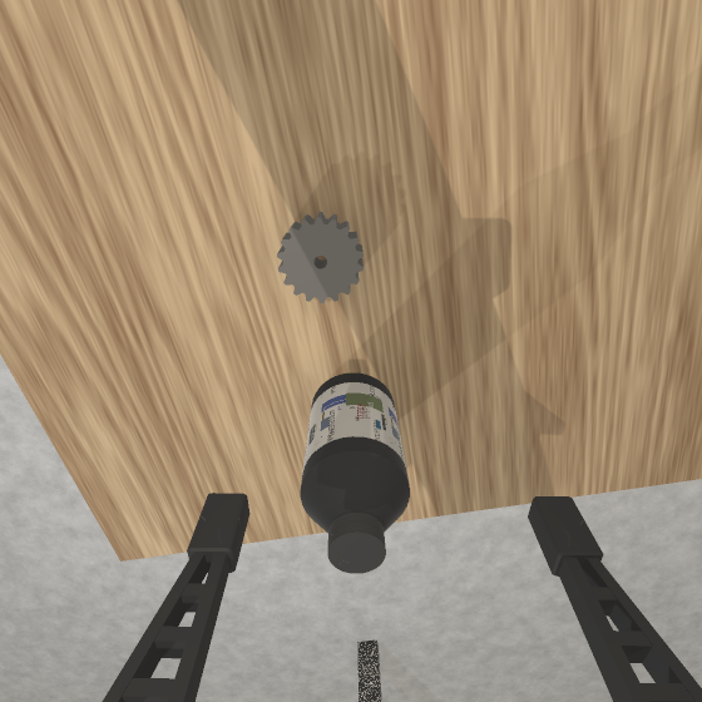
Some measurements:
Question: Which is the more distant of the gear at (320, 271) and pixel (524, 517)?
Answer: I'd go with pixel (524, 517).

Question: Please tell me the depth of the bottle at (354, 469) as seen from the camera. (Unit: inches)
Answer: 9.6 in from the camera.

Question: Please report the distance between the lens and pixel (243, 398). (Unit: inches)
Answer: Pixel (243, 398) sits about 13.5 in away.

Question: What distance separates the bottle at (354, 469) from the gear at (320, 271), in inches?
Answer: Somewhere around 4.8 in.

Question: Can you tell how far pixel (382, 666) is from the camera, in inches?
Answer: Pixel (382, 666) sits about 69.9 in away.

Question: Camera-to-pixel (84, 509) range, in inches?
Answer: It's about 55.3 in away.

